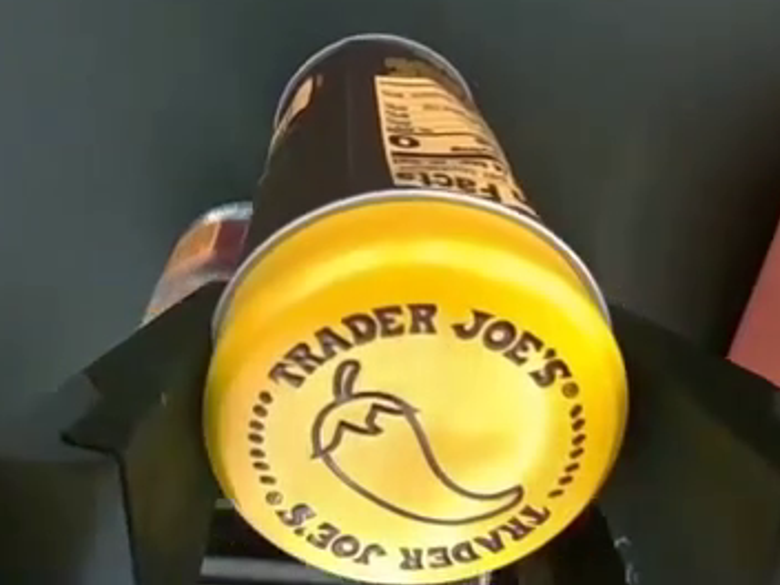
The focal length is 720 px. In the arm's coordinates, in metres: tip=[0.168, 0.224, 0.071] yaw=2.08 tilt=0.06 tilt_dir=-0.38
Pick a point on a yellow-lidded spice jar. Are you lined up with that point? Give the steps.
Yellow-lidded spice jar: at (397, 267)
Spot straight below the gripper: (415, 313)
Error right in the picture ≈ -0.003 m
Error up in the picture ≈ 0.025 m
Picture right, in the arm's axes = (cos(yaw), sin(yaw)) = (cos(2.08), sin(2.08)) = (-0.487, 0.873)
Picture up, in the arm's axes = (-sin(yaw), cos(yaw)) = (-0.873, -0.487)
Move = error right × picture right + error up × picture up = -0.003 × (-0.487, 0.873) + 0.025 × (-0.873, -0.487) = (-0.020, -0.015) m
New position = tip + move = (0.168, 0.224) + (-0.020, -0.015) = (0.148, 0.209) m
Length of the move = √((-0.020)² + (-0.015)²) = 0.025 m
Lined up (within 0.02 m)? 0.025 ≥ 0.02, so no
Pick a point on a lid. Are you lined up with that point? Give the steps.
Lid: at (408, 380)
Spot straight below the gripper: (415, 313)
Error right in the picture ≈ -0.001 m
Error up in the picture ≈ 0.012 m (measured in the arm's xy plane; from this camera angle, the point appears below the landing spot)
Picture right, in the arm's axes = (cos(yaw), sin(yaw)) = (cos(2.08), sin(2.08)) = (-0.487, 0.873)
Picture up, in the arm's axes = (-sin(yaw), cos(yaw)) = (-0.873, -0.487)
Move = error right × picture right + error up × picture up = -0.001 × (-0.487, 0.873) + 0.012 × (-0.873, -0.487) = (-0.010, -0.007) m
New position = tip + move = (0.168, 0.224) + (-0.010, -0.007) = (0.158, 0.217) m
Length of the move = √((-0.010)² + (-0.007)²) = 0.012 m
Lined up (within 0.02 m)? 0.012 < 0.02, so yes
